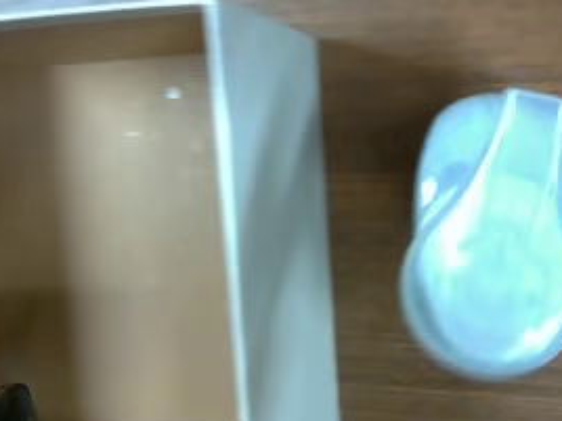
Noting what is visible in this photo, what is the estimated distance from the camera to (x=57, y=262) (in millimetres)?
356

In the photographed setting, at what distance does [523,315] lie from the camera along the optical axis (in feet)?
0.571

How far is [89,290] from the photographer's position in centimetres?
35.2

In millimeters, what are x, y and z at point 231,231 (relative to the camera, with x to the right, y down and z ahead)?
(-14, 6, 211)

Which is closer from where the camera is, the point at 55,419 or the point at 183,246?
the point at 183,246

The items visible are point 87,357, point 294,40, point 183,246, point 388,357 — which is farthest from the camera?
point 87,357

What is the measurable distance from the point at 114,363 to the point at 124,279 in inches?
1.68

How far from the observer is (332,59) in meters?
0.299

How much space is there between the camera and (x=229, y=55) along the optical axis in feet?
0.697

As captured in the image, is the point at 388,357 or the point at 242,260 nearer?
the point at 242,260

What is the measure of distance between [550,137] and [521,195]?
1.7cm

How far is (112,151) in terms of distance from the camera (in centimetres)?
33.8

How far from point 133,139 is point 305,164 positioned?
97 millimetres

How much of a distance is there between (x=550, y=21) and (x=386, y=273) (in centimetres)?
12.9

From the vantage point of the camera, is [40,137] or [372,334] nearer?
[372,334]

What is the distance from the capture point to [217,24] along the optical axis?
206 mm

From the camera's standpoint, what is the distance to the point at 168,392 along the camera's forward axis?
1.130 ft

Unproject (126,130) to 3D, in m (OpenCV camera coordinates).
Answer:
(-0.071, -0.038, 0.335)

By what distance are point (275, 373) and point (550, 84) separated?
0.159m

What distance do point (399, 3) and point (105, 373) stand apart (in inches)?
8.95

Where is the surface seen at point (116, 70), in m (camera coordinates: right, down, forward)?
(-0.076, -0.067, 0.333)

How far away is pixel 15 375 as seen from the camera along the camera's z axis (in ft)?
1.221

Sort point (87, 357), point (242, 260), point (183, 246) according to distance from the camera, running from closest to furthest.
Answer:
point (242, 260) < point (183, 246) < point (87, 357)
